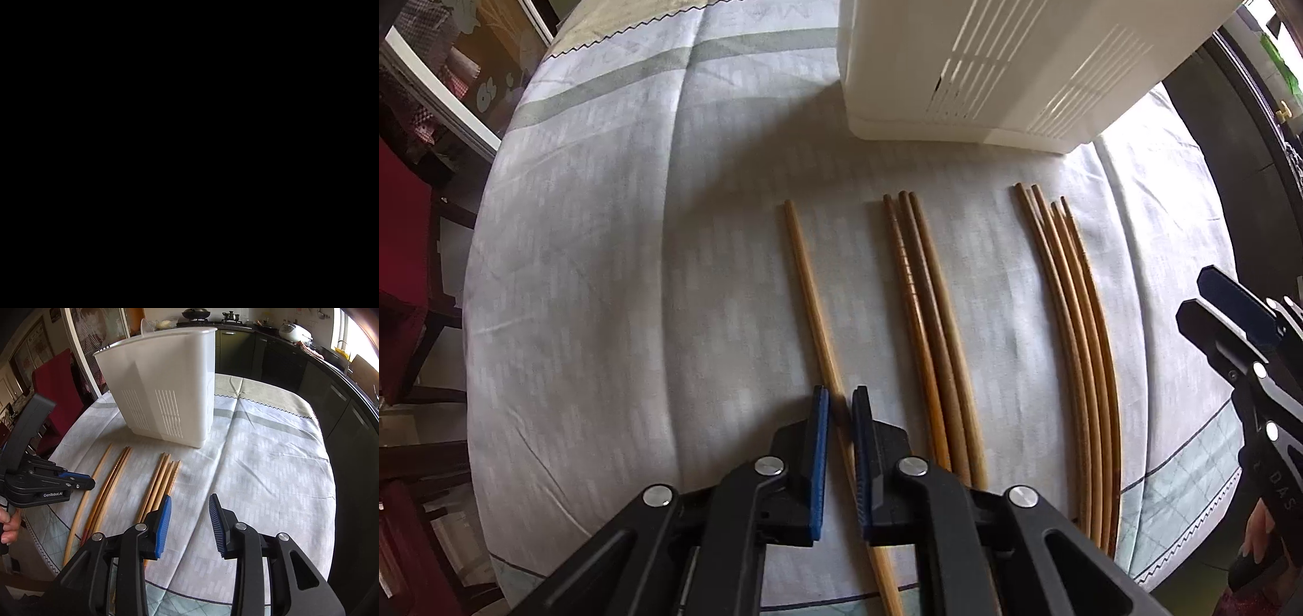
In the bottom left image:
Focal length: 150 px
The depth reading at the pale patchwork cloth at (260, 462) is 0.189 m.
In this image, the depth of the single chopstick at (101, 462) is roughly 0.217 m.
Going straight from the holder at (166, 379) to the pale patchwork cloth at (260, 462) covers 0.162 m.
